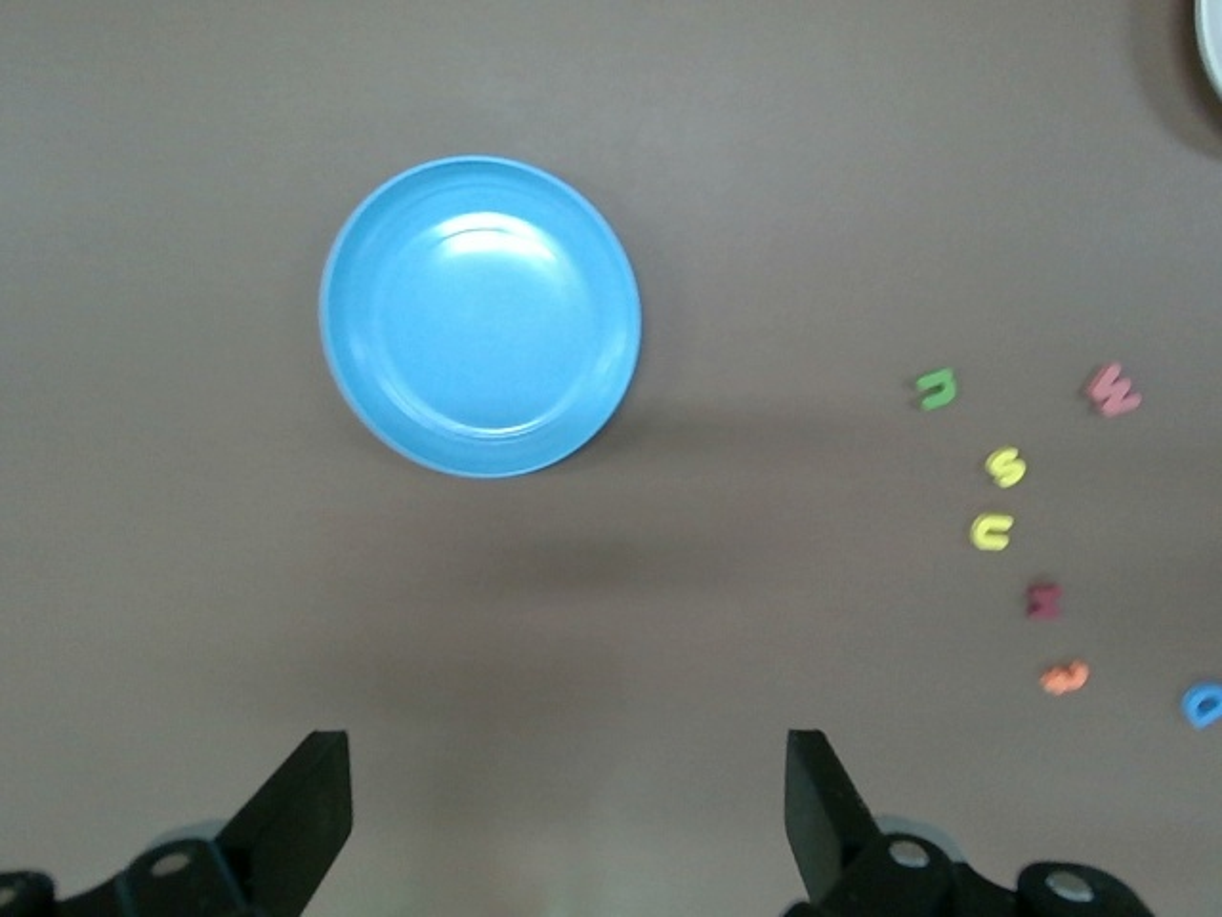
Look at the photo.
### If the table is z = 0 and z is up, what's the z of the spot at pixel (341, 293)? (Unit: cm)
1.8 centimeters

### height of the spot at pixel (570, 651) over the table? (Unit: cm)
0.0 centimeters

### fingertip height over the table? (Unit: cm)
34.9 centimeters

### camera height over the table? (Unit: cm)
49.2 centimeters

